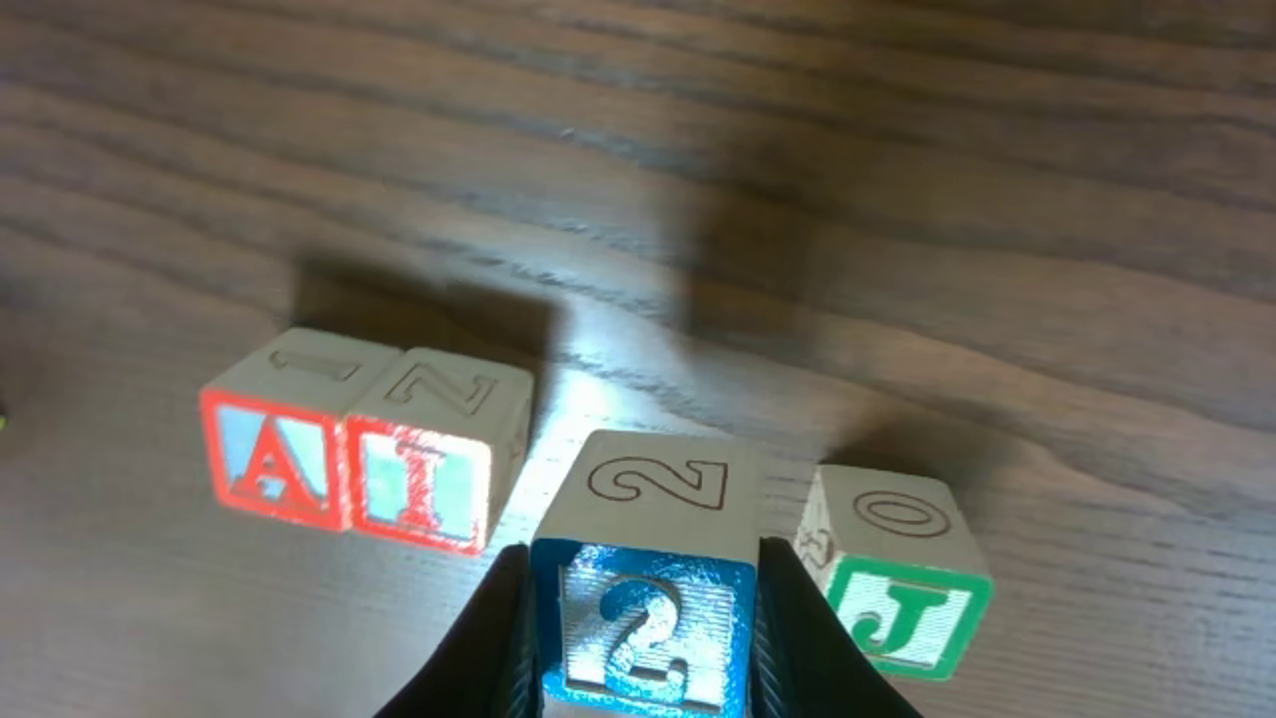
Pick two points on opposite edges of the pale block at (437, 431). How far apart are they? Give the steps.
Physical span ~ 4.1 cm
Edges: (415, 544), (453, 354)
Span in the image = sqrt((453 - 415)**2 + (544 - 354)**2) = 194 px
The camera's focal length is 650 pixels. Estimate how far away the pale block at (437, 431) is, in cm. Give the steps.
Depth = focal length * physical span / span in the image = 650 * 4.1 / 194 = 13.7 cm
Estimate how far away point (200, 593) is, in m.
0.199
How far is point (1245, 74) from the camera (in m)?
0.106
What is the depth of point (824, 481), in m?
0.143
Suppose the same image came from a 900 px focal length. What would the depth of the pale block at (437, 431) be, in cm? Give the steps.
Depth = focal length * physical span / span in the image = 900 * 4.1 / 194 = 19.0 cm
